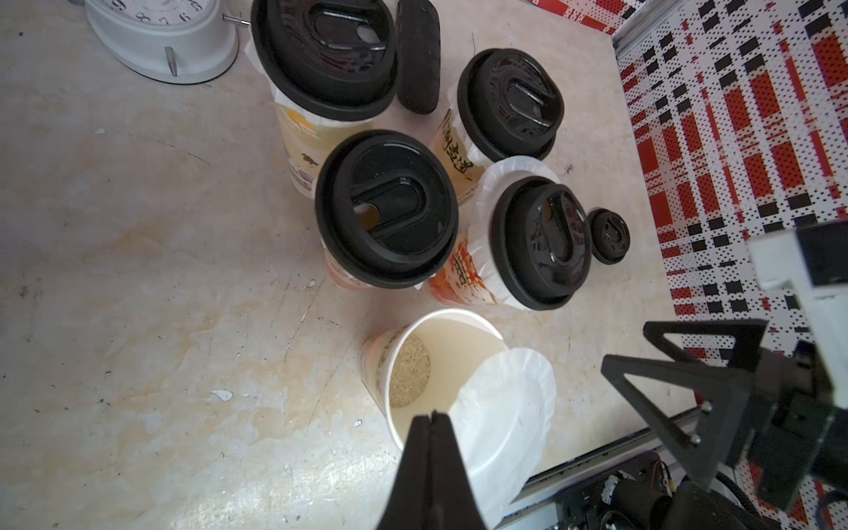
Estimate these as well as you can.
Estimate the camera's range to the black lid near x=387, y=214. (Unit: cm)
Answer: Somewhere near 16.4 cm.
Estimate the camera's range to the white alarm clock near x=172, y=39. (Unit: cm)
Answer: Somewhere near 26.4 cm.
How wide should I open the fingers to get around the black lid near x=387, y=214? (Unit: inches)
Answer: Roughly 3.1 in.
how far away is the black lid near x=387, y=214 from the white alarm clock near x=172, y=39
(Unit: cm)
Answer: roughly 27.9 cm
